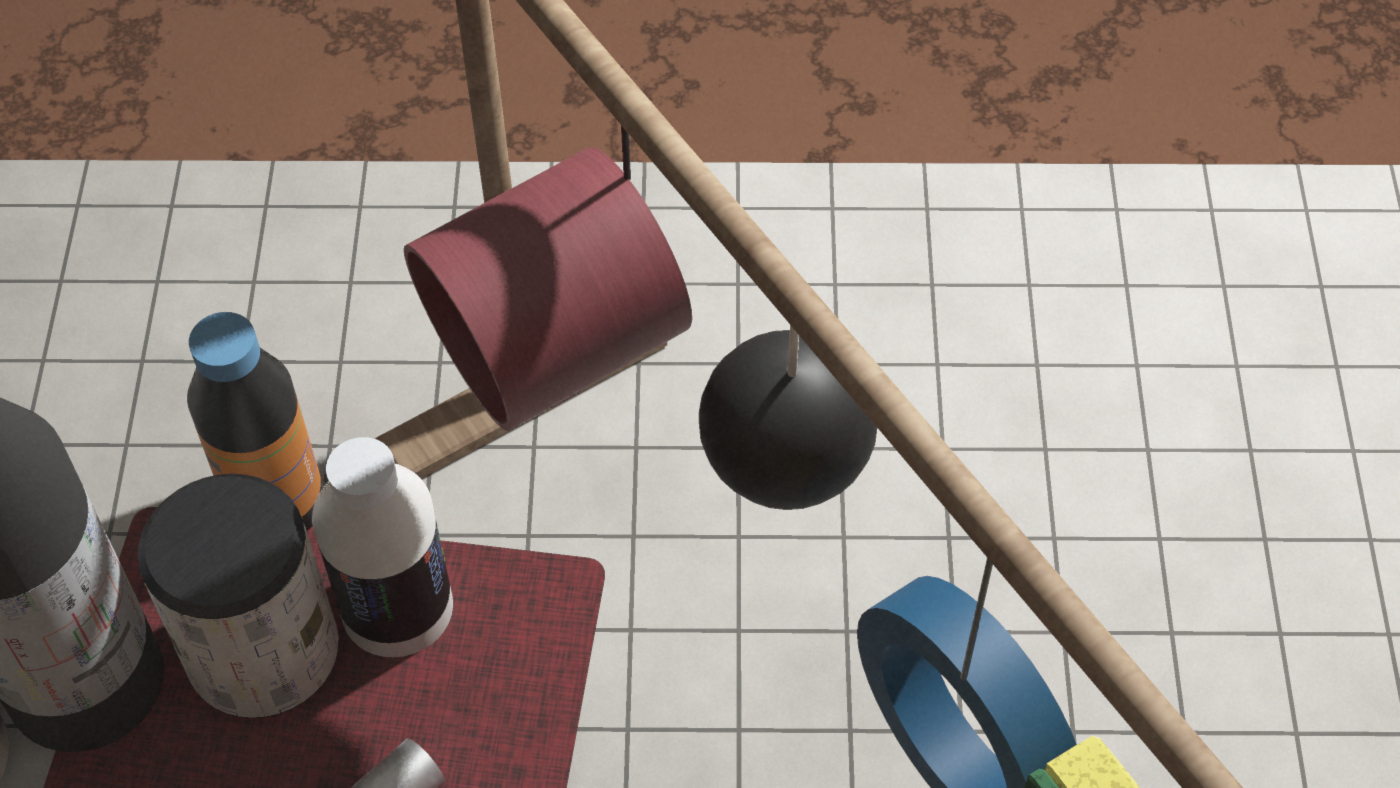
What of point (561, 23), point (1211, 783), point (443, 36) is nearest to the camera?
point (1211, 783)

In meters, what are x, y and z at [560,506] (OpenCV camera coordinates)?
(-0.071, 0.057, 1.072)

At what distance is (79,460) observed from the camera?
1.09m

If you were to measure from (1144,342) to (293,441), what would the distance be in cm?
45.2

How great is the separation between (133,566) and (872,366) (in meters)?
0.50

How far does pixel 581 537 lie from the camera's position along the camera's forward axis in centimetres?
106.1

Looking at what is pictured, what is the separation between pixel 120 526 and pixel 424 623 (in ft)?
0.58

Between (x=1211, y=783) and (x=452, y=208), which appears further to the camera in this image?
(x=452, y=208)

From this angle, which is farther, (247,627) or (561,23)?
(247,627)

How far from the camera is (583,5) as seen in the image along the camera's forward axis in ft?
7.48

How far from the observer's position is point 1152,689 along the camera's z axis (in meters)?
0.63

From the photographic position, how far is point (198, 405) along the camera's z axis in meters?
0.97

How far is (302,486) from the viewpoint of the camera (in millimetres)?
1034

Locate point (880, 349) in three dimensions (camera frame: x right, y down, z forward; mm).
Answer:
(97, -24, 1125)

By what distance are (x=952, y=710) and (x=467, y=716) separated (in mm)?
272

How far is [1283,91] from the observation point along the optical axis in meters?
2.21

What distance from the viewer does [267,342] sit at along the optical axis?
1129 millimetres

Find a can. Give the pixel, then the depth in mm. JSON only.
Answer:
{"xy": [240, 594], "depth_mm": 918}
